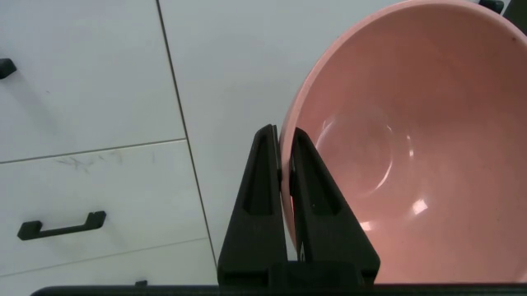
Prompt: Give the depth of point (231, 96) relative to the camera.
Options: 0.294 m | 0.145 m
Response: 0.294 m

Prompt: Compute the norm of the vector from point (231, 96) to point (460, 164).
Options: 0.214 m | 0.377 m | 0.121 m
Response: 0.214 m

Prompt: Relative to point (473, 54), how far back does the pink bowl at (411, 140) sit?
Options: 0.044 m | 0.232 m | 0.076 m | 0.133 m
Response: 0.044 m

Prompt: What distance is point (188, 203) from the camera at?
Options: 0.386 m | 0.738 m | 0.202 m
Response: 0.386 m

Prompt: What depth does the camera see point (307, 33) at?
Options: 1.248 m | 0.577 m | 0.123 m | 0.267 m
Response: 0.267 m

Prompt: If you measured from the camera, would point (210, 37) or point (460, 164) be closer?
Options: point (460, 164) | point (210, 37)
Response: point (460, 164)

